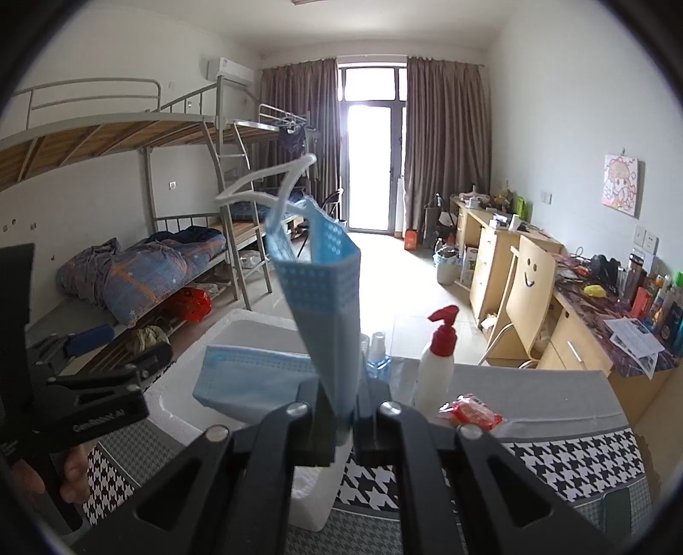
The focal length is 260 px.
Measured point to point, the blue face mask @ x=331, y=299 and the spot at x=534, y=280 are 1.1m apart.
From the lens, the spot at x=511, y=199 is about 2.2m away.
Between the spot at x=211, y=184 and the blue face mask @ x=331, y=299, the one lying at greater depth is the spot at x=211, y=184.
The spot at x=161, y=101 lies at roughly 1.7m from the camera.
